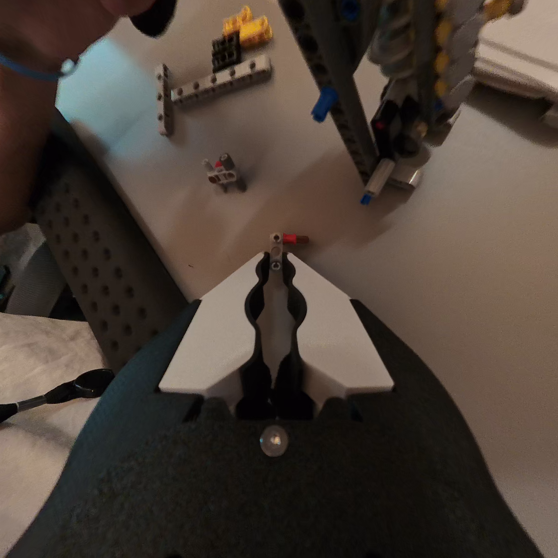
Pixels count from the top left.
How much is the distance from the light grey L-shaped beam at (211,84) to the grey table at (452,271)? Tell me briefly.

0.203 metres or so.

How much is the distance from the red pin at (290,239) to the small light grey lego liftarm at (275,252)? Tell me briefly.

0.012 metres or so.

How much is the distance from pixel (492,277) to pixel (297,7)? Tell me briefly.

0.135 metres or so.

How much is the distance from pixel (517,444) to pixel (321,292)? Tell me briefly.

0.123 metres or so.

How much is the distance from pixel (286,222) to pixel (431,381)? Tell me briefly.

0.122 metres or so.

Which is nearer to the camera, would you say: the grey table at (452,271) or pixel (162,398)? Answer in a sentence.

That would be pixel (162,398).

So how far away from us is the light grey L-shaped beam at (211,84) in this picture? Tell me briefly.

Around 0.171 metres.

